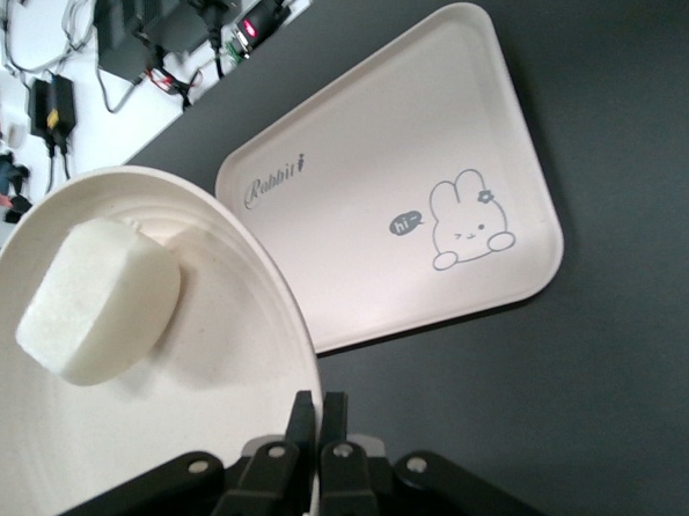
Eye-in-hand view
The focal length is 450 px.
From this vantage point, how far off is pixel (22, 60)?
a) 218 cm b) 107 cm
b

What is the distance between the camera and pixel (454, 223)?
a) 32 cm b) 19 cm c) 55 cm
a

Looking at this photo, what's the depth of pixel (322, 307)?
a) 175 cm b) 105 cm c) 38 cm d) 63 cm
c

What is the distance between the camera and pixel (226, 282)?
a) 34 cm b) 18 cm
b

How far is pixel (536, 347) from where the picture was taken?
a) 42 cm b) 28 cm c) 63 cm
b

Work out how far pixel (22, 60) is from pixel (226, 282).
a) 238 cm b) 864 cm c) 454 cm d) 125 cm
d

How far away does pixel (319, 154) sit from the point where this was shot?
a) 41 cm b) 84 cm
a

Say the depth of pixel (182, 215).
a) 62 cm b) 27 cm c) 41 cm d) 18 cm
d

